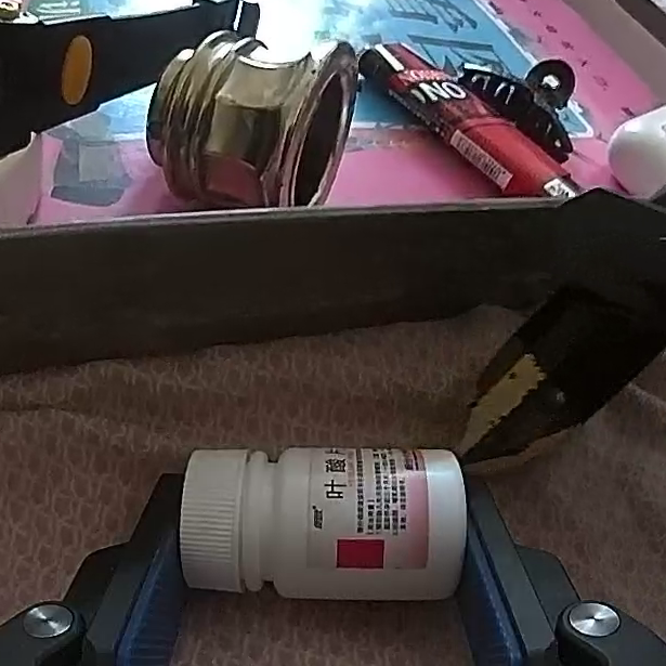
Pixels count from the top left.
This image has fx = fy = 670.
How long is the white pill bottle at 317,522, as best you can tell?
4.5 centimetres
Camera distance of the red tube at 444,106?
17.5 centimetres
